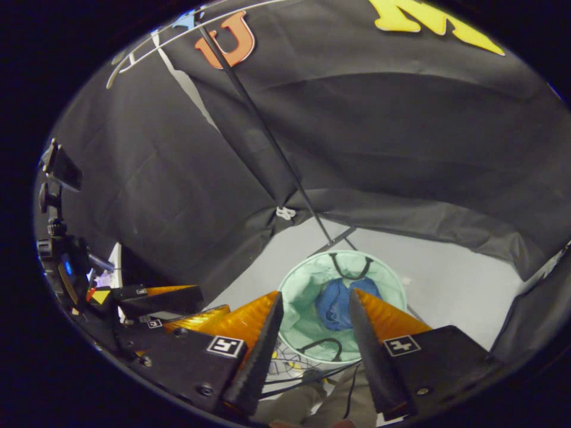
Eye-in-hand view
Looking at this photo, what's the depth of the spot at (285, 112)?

583 millimetres

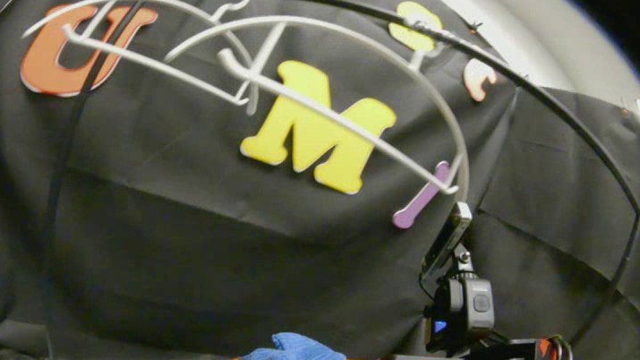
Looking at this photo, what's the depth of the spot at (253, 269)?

683 millimetres

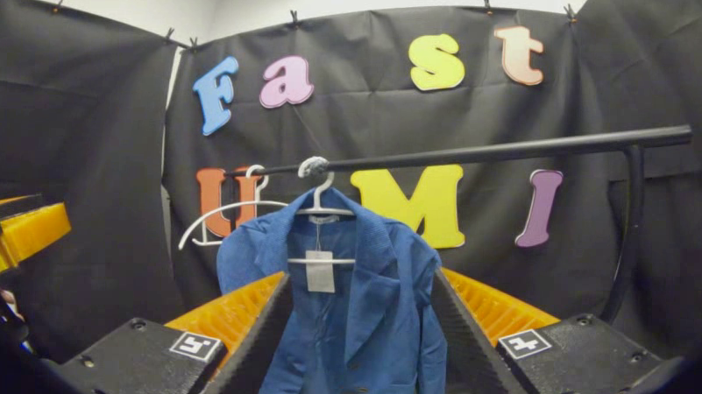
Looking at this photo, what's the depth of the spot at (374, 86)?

889 millimetres

